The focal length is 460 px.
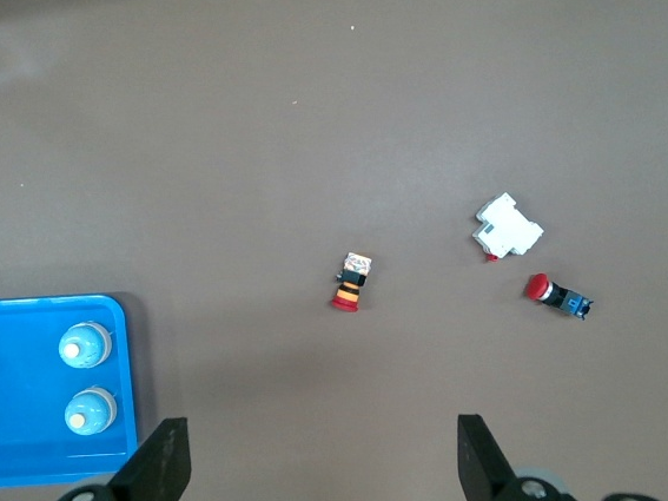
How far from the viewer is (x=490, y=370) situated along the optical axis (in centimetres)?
62.8

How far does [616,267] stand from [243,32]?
0.61m

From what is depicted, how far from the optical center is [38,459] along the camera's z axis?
0.68 meters

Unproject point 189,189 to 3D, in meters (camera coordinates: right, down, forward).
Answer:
(-0.202, -0.085, 0.646)

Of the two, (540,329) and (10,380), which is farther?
(10,380)

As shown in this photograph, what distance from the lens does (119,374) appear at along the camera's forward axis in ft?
2.17

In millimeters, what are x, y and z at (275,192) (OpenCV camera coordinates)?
(-81, -80, 638)

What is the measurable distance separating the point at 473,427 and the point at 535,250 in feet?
1.77

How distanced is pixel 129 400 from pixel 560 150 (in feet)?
2.24

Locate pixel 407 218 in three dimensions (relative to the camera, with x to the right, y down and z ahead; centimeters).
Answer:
(10.1, -4.4, 62.7)

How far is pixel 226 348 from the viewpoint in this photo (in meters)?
0.65

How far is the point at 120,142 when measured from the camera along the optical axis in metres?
0.65

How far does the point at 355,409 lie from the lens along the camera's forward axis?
64.4 cm

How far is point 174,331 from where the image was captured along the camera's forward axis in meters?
0.66

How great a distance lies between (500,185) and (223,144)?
0.39 metres

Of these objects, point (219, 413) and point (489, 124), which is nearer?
point (489, 124)

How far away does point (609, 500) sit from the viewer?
0.10 m

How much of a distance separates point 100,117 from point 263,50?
0.808 feet

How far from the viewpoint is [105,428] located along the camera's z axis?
64.1 centimetres

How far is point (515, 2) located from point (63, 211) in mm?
689

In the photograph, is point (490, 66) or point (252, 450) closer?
point (490, 66)
